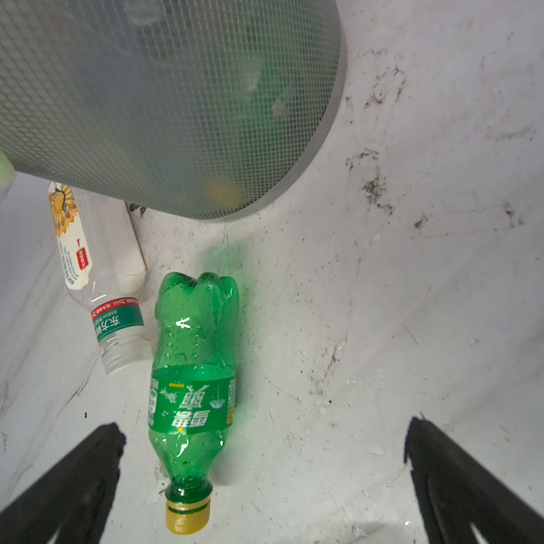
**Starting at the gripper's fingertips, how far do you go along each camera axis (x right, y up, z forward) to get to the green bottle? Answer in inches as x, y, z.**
(-1.8, -1.2, 4.0)

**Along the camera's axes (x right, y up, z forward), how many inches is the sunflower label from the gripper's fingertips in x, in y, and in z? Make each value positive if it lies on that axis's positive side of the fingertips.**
(-6.8, 2.5, 7.3)

